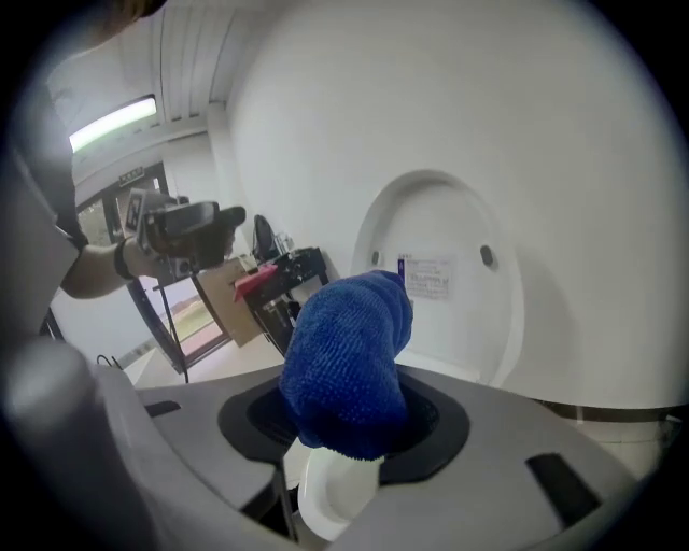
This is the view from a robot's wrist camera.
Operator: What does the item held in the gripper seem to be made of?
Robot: It seems to be made of soft, textured fabric, like microfiber or terry cloth.
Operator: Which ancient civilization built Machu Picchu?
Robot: The Inca
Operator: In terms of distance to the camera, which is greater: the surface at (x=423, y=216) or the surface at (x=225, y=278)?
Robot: The surface at (x=225, y=278)
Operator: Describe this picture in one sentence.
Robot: A wide-angle wrist-camera view shows a gripper holding a bunched-up blue cloth near a white toilet-like fixture in a white-walled room, with a person's arm and a handheld device on the left.
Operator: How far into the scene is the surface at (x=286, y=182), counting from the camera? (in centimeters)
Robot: Approx. 75.3 centimetres
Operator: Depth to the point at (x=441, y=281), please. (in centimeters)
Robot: Approx. 35.6 centimetres
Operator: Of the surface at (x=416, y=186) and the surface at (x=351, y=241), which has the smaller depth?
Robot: The surface at (x=416, y=186)
